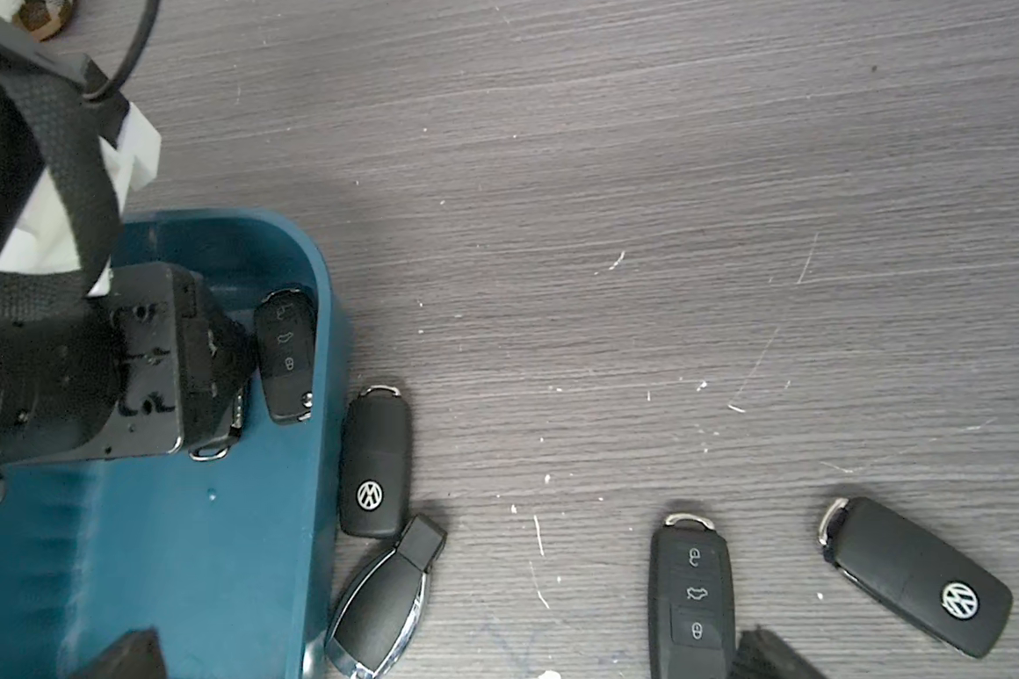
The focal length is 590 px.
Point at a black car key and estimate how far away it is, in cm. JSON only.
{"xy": [885, 552], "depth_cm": 24.3}
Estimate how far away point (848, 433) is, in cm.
27.1
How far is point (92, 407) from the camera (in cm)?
19.8
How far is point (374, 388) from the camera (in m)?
0.304
